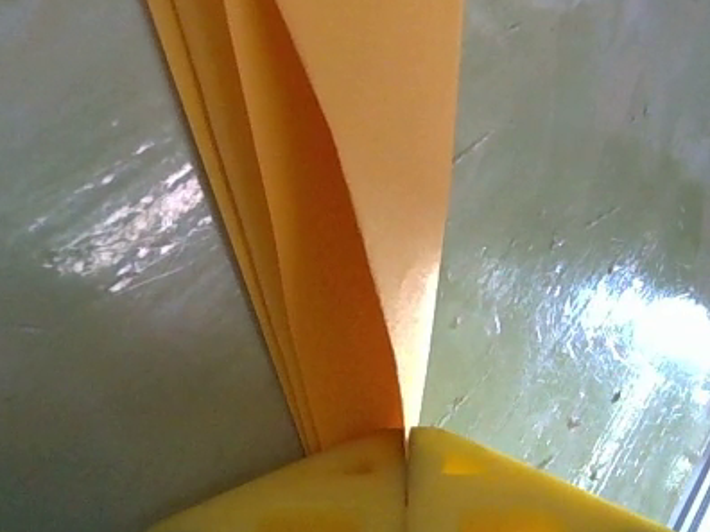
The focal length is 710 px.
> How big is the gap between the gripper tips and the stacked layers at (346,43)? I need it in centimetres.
5.1 centimetres
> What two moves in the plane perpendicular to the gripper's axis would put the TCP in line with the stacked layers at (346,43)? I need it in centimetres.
left by 0.7 centimetres and up by 5.1 centimetres
